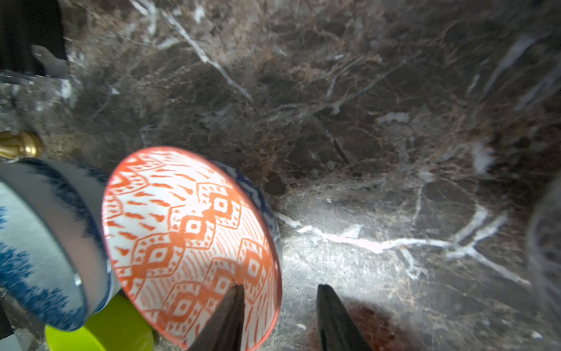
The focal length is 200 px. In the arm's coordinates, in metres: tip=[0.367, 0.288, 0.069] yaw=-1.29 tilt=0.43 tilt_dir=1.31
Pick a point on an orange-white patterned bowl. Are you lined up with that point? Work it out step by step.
Orange-white patterned bowl: pixel (190, 239)
Spot straight below the gripper: (278, 292)
Gap right in the picture ~ -0.076 m
Gap up in the picture ~ -0.001 m
Picture right, in the arm's axes = (cos(yaw), sin(yaw)) = (cos(-1.29), sin(-1.29)) = (0.277, -0.961)
Picture up, in the arm's axes = (-sin(yaw), cos(yaw)) = (0.961, 0.277)
Move = gap right * picture right + gap up * picture up = -0.076 * (0.277, -0.961) + (-0.001) * (0.961, 0.277) = (-0.022, 0.073) m
Target = tip + move = (0.367, 0.288) + (-0.022, 0.073) = (0.345, 0.361) m
Distance to move = sqrt((-0.022)**2 + 0.073**2) = 0.076 m
Lined up (within 0.02 m)? 0.076 >= 0.02, so no
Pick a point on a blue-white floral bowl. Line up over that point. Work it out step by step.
Blue-white floral bowl: pixel (61, 287)
Spot straight below the gripper: (278, 292)
Gap right in the picture ~ -0.194 m
Gap up in the picture ~ -0.051 m, after correcting for the viewing angle (in raw pixels, the point is above the landing spot)
Picture right, in the arm's axes = (cos(yaw), sin(yaw)) = (cos(-1.29), sin(-1.29)) = (0.277, -0.961)
Picture up, in the arm's axes = (-sin(yaw), cos(yaw)) = (0.961, 0.277)
Move = gap right * picture right + gap up * picture up = -0.194 * (0.277, -0.961) + (-0.051) * (0.961, 0.277) = (-0.103, 0.172) m
Target = tip + move = (0.367, 0.288) + (-0.103, 0.172) = (0.264, 0.460) m
Distance to move = sqrt((-0.103)**2 + 0.172**2) = 0.200 m
Lined up before the move (within 0.02 m)? 0.200 >= 0.02, so no
